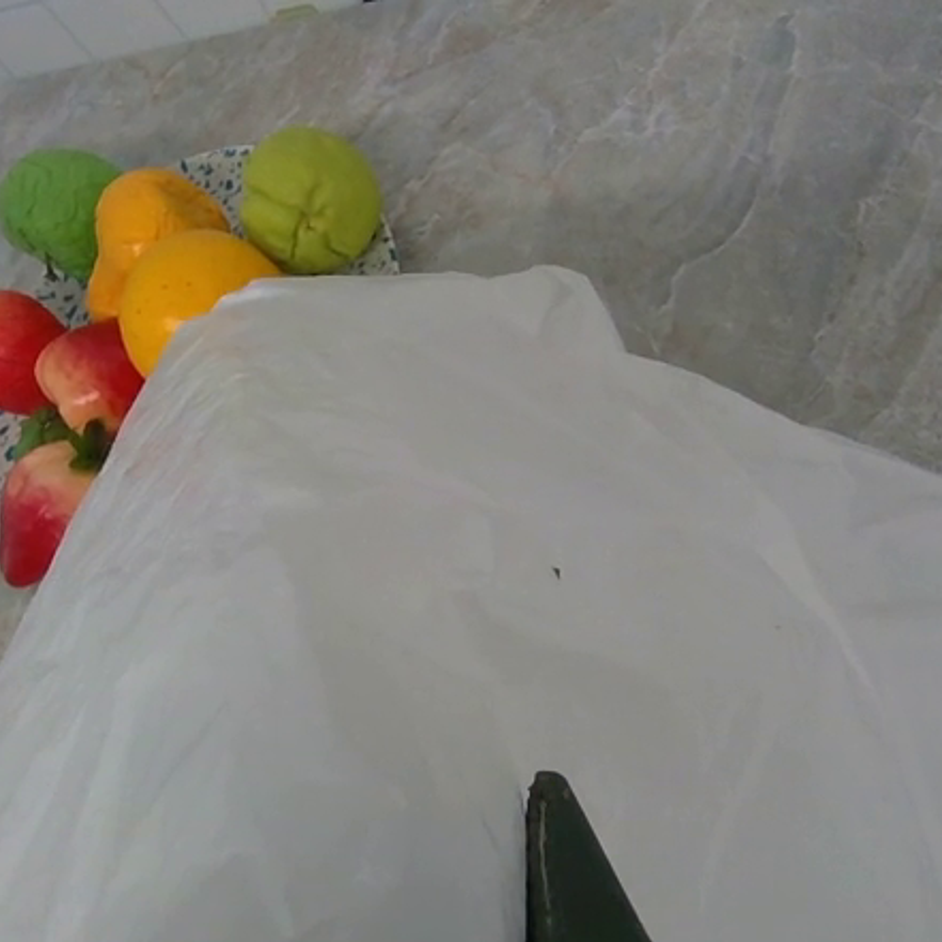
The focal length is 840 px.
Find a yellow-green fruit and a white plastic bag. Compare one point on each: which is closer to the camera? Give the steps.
Yellow-green fruit: pixel (312, 193), depth ~ 37.5 cm
White plastic bag: pixel (650, 609), depth ~ 28.0 cm
Comparison: 28.0 < 37.5
Answer: white plastic bag
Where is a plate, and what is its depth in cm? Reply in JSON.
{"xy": [216, 169], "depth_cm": 47.6}
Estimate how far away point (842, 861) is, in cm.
27.1
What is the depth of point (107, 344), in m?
0.402
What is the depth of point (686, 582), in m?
0.288
